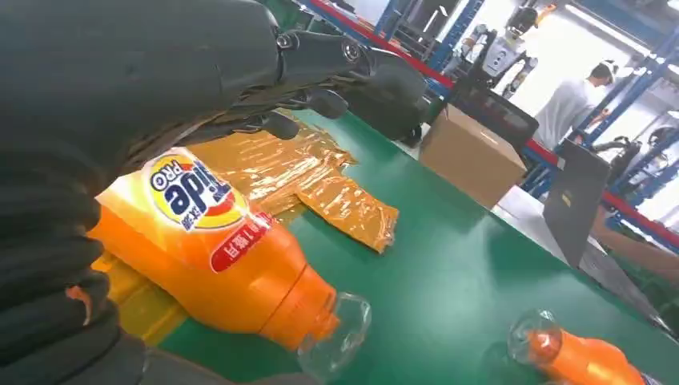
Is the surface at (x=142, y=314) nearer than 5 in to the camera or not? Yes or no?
no

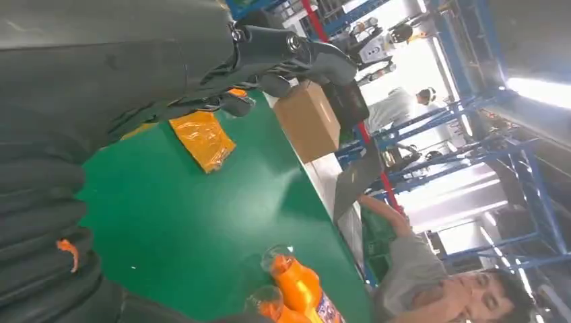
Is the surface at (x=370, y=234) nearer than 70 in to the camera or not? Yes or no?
no

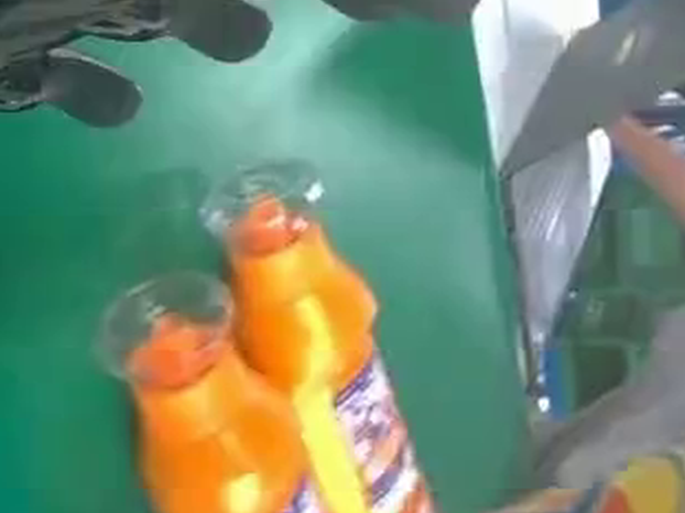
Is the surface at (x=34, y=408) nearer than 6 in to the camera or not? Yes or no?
no

